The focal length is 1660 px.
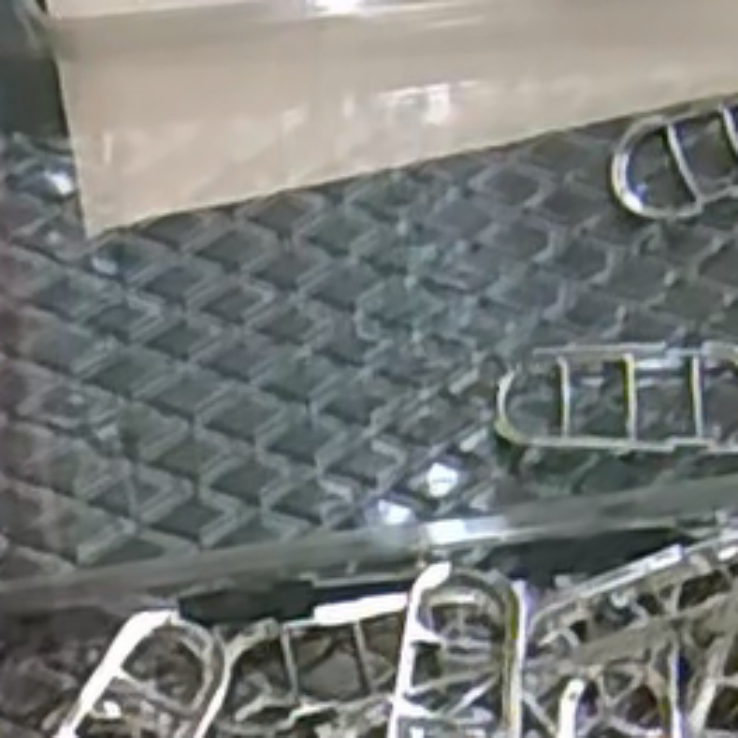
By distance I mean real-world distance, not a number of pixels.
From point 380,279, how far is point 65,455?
2.66 inches

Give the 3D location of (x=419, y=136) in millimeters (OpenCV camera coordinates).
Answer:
(10, -48, 340)

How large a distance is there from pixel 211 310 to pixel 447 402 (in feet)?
0.164

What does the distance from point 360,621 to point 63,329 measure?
0.082 m

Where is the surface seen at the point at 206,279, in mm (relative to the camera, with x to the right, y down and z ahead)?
(-32, -18, 332)

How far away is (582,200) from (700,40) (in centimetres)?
4.6

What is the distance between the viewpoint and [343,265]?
33.2cm

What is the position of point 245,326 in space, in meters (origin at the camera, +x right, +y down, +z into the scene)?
(-0.024, -0.008, 0.328)

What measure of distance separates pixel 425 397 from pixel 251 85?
7.6 centimetres

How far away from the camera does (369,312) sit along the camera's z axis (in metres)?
0.328

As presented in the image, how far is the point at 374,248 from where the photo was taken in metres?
0.333

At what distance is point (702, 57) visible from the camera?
34.3cm

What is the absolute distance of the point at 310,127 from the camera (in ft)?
1.115

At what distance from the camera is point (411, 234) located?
13.10 inches

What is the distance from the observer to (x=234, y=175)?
339mm

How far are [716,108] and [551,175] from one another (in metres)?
0.037

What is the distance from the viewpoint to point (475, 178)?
1.103 feet

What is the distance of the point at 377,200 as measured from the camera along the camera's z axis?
336 mm
